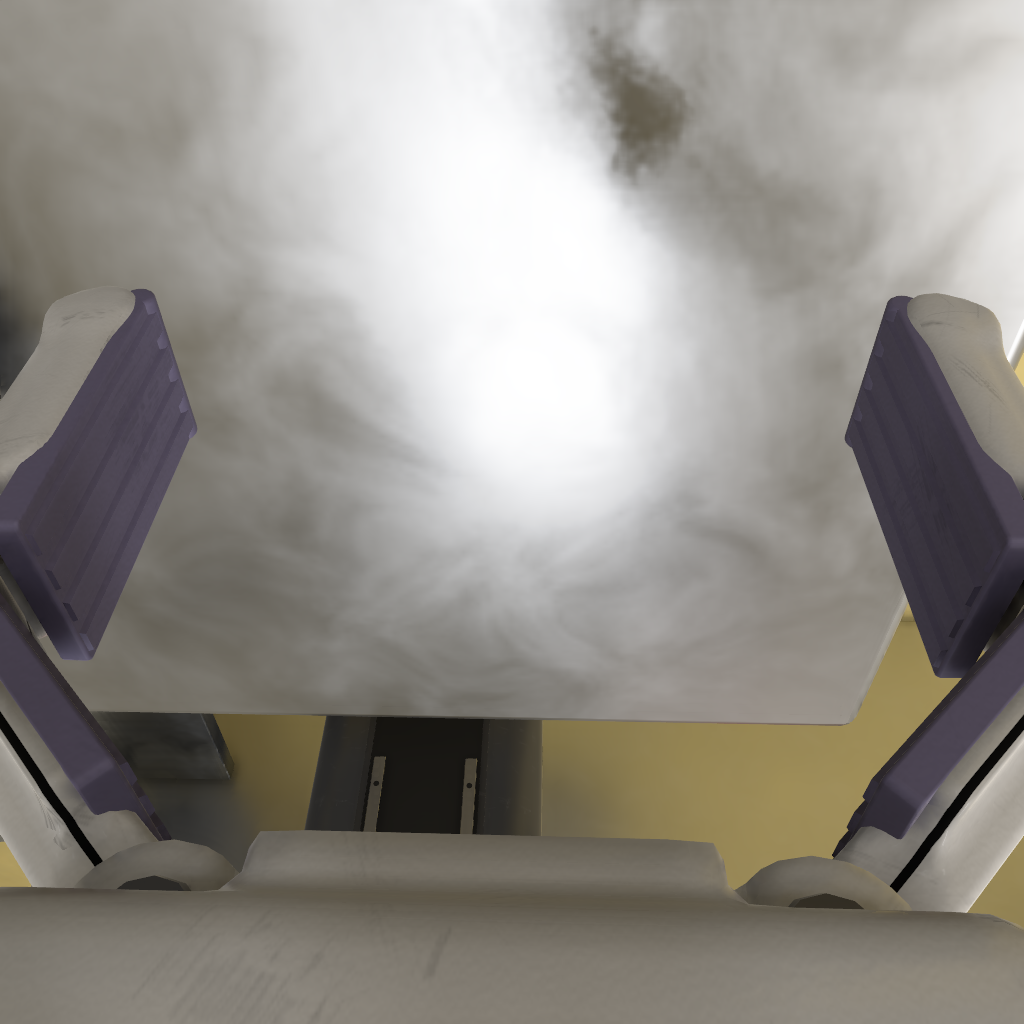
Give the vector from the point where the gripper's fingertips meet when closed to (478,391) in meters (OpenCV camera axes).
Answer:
(-0.012, -0.017, 0.171)

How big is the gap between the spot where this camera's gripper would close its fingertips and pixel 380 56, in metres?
0.136

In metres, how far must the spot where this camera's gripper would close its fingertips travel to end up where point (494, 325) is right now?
0.157

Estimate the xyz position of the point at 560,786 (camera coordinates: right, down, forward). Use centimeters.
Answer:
(7.8, 44.0, 152.7)

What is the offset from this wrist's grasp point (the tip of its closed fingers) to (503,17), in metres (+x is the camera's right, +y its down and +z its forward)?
(-0.003, -0.095, 0.090)

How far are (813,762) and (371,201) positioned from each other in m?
1.481

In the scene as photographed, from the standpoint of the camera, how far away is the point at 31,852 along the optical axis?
80mm

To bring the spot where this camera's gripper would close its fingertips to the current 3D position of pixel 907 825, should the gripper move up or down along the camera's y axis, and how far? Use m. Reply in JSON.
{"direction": "down", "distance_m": 0.046}

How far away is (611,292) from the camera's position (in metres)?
0.278

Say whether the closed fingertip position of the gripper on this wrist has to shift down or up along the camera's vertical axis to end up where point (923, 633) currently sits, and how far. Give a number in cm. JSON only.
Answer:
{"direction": "down", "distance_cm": 3.6}

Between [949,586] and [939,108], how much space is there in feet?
0.588

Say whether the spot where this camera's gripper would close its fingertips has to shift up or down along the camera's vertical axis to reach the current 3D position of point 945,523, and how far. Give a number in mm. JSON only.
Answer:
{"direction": "down", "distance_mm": 22}

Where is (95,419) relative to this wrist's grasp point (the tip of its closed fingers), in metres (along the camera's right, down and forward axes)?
(-0.049, 0.010, -0.023)

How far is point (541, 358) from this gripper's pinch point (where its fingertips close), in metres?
0.163

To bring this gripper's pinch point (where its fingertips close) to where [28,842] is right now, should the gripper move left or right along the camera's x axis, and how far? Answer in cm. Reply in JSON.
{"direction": "left", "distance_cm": 4.2}

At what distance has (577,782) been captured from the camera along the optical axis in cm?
153.1

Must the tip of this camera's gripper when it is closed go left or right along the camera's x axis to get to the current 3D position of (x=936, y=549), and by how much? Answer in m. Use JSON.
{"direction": "right", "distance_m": 0.048}

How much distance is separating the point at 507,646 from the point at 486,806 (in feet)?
1.641

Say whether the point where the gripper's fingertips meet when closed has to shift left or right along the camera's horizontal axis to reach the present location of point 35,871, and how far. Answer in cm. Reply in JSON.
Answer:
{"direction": "left", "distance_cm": 4.0}

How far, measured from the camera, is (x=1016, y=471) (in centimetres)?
10.0
